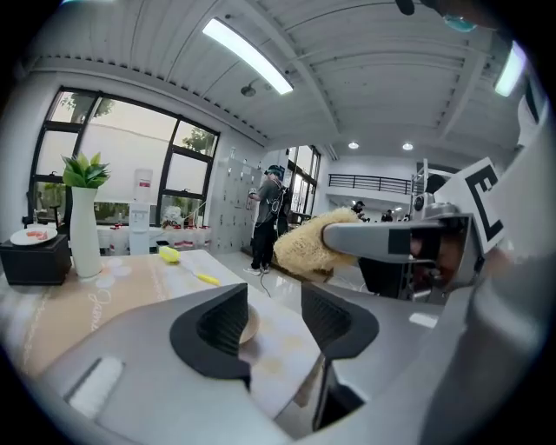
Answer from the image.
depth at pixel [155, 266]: 0.330 m
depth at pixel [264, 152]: 3.507 m
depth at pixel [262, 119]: 2.472 m
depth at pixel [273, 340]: 0.199 m
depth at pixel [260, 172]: 2.895 m
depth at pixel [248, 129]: 2.795 m
